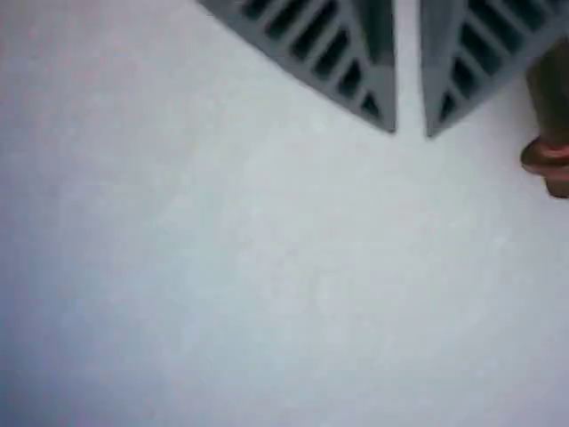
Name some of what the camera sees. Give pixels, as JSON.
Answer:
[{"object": "copper-headed bolt", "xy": [550, 147]}]

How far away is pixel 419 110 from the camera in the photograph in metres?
0.22
